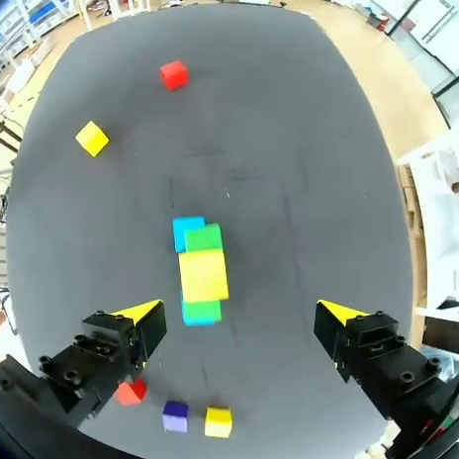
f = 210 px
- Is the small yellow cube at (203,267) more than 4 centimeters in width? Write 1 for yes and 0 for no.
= 0
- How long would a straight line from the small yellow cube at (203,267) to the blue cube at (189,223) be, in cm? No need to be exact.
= 7
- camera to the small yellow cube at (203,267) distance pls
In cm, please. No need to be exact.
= 13
